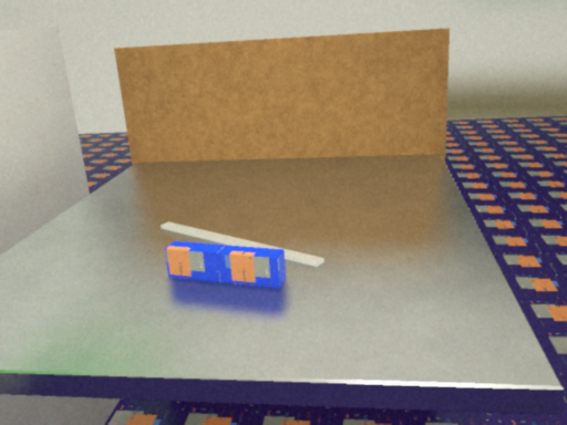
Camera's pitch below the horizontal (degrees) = 19
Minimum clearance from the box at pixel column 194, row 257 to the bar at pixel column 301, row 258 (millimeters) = 49
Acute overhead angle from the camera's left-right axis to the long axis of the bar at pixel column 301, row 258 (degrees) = 36
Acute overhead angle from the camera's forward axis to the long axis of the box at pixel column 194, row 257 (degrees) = 70
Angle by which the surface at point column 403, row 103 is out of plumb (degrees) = 0
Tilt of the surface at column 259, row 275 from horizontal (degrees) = 90
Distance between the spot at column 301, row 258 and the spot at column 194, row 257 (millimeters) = 143
